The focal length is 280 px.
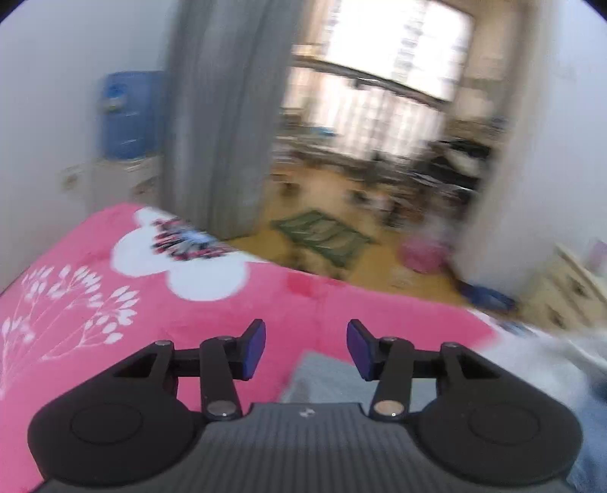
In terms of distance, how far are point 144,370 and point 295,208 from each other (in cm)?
173.0

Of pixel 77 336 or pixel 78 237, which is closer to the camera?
pixel 77 336

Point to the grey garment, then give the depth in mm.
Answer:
(326, 379), 239 mm

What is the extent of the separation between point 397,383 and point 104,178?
1.328 m

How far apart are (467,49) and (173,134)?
2877mm

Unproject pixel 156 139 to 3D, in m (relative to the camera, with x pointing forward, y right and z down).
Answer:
(1.022, -0.651, -0.540)

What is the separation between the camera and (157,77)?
2.800 feet

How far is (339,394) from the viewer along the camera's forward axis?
0.228 metres

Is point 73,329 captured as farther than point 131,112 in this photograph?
No

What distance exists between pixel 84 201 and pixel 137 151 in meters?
0.343

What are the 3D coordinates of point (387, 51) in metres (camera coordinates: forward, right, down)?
(2.139, 0.808, -2.097)

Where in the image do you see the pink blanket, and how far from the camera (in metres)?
(114, 315), 0.229 metres

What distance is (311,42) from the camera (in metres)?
2.178

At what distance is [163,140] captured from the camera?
1.018m

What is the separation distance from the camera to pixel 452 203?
1.529 metres

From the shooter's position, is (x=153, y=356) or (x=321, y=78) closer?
(x=153, y=356)

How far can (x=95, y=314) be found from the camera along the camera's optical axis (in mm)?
221

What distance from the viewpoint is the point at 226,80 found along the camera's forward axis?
0.917m

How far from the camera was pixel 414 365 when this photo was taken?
0.087m
